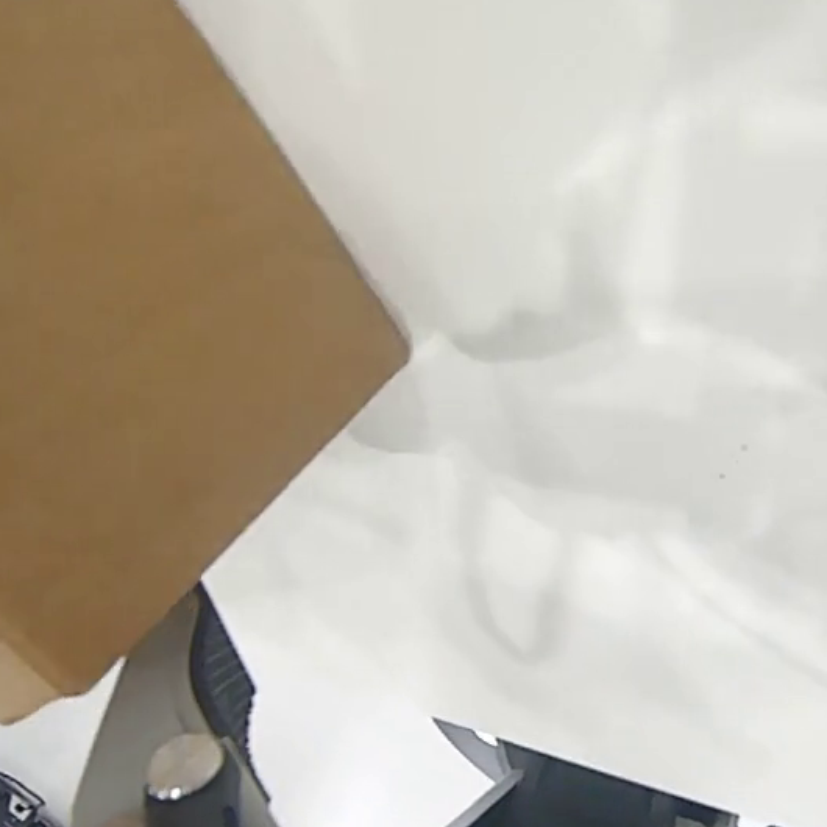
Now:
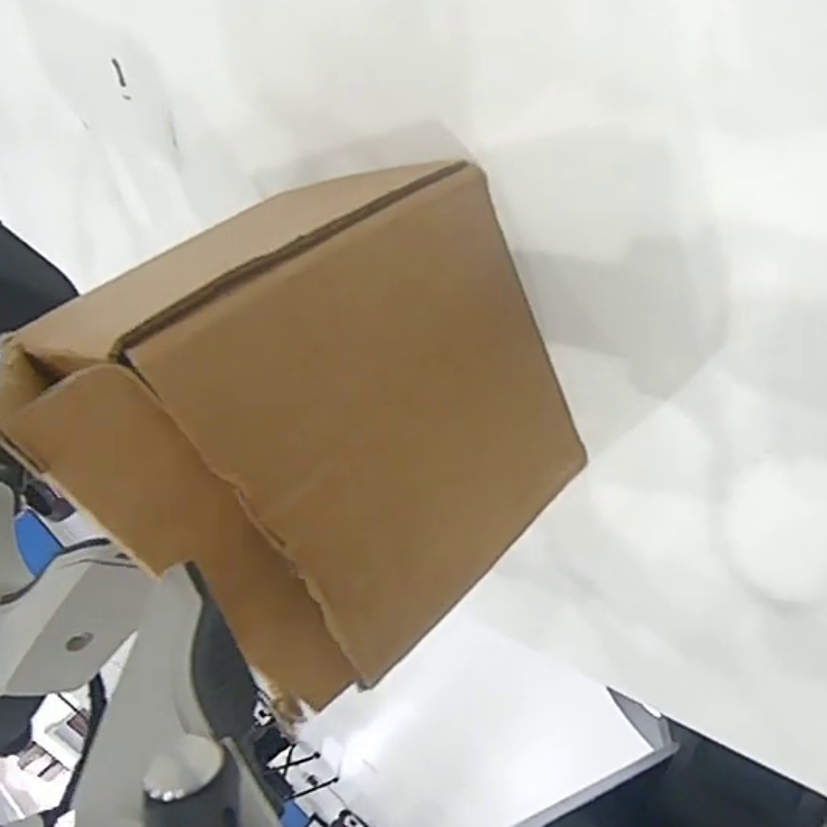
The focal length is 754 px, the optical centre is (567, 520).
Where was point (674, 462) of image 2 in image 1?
[641, 456]
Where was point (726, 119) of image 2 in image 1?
out of view
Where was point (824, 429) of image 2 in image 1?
out of view
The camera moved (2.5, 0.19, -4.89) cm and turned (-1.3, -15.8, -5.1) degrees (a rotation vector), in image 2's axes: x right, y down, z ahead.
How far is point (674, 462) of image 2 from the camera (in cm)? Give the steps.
In image 1: (641, 456)
Lens distortion: small
Without the rotation = (641, 456) rotated by (1.3, 15.8, 5.1) degrees = (870, 451)
Parallax in x = 870 - 674 = 196 px
Pixels from centre = 870 - 567 = 303 px
Depth = (focal length * move right - pixels from centre * move ahead) / parallax = (754 * 2.5 - 303 * (-4.89)) / 196 = (1885 - (-1481.67)) / 196 = 3366.67 / 196 = 17.2 cm
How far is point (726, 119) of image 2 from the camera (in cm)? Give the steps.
In image 1: out of view, so can't triangulate
Depth by eye: about 11.6 cm
